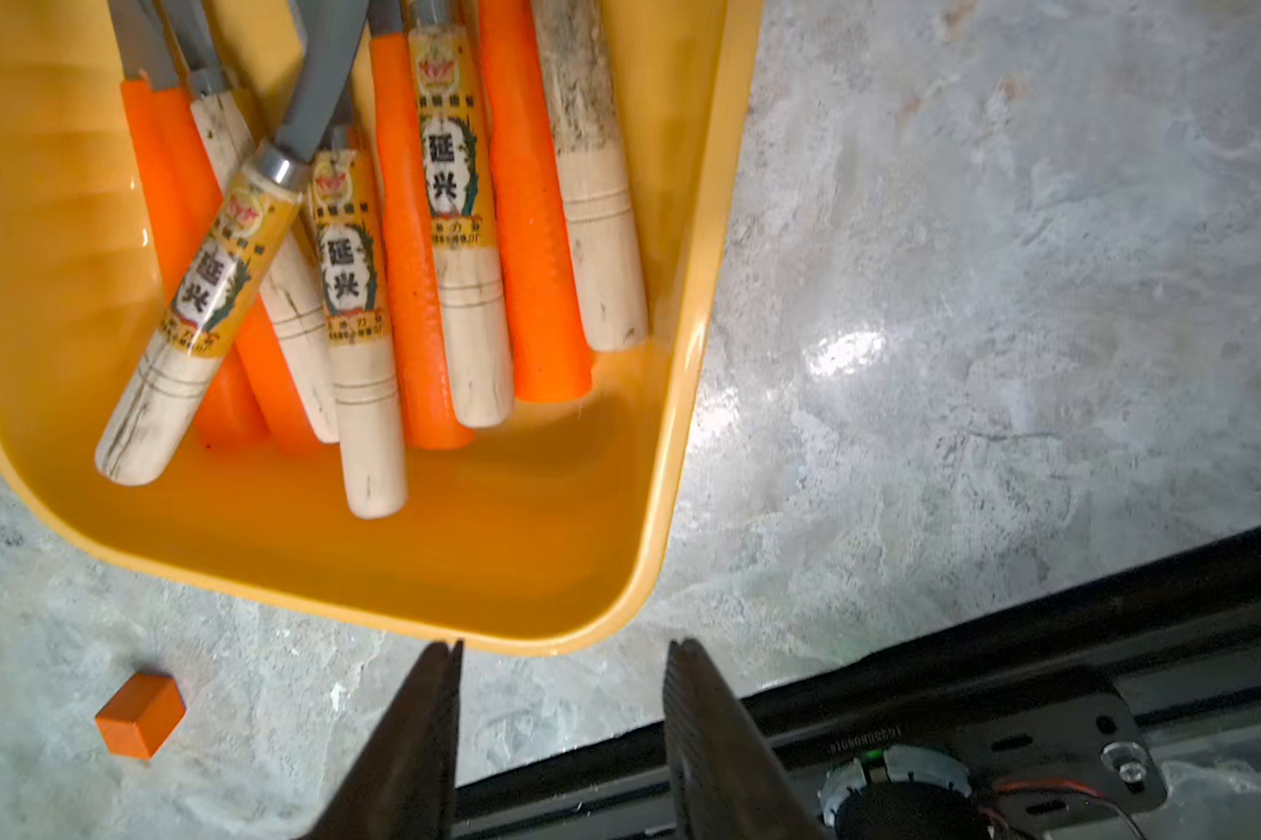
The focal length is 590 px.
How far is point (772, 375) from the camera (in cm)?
22.8
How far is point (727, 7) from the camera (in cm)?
12.8
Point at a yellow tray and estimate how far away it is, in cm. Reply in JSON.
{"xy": [514, 559], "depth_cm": 22.2}
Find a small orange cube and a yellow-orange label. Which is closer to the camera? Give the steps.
Small orange cube: pixel (142, 712), depth: about 34.4 cm
Yellow-orange label: pixel (444, 71), depth: about 18.6 cm
Compare the depths: 18.6 < 34.4
Closer: yellow-orange label
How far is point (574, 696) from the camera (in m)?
0.31
